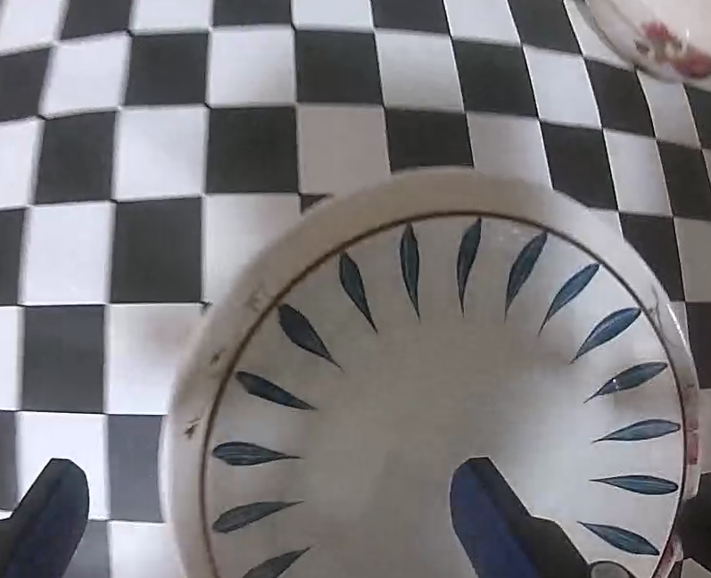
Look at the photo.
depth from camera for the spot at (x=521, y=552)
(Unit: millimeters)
89 mm

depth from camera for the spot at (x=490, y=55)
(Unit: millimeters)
264 mm

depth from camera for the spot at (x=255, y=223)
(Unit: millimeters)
229 mm

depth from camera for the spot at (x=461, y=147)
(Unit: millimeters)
251 mm

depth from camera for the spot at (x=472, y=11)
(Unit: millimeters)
268 mm

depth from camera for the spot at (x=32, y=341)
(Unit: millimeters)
203 mm

